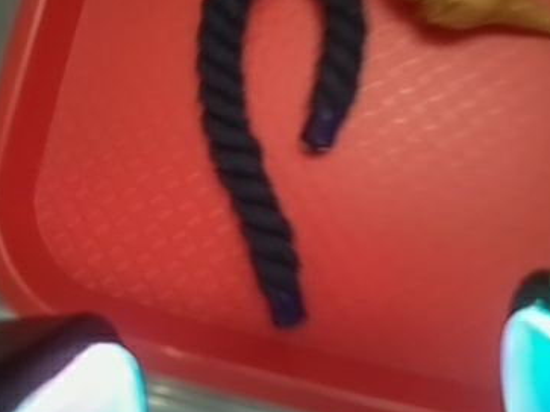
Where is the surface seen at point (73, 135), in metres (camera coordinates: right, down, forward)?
(-0.074, -0.026, 0.189)

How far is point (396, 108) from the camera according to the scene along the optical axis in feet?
0.58

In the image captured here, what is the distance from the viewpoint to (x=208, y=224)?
7.23 inches

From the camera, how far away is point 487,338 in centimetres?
17.3

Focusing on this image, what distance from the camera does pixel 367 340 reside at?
0.584 ft

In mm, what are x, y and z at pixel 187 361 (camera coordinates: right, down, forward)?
(-29, 52, 172)

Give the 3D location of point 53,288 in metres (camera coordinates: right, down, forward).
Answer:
(-0.078, 0.029, 0.183)

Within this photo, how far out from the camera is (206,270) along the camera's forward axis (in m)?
0.18

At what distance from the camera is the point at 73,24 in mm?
187

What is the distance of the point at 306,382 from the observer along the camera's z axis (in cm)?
16.9

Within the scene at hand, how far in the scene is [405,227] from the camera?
17.6 cm

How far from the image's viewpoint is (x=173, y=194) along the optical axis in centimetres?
18.5

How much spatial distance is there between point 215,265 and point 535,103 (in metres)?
0.13

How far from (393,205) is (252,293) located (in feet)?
0.19

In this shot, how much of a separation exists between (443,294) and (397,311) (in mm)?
17

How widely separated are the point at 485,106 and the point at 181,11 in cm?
11.8

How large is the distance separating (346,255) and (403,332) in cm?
3.4

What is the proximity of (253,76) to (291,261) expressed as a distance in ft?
0.22
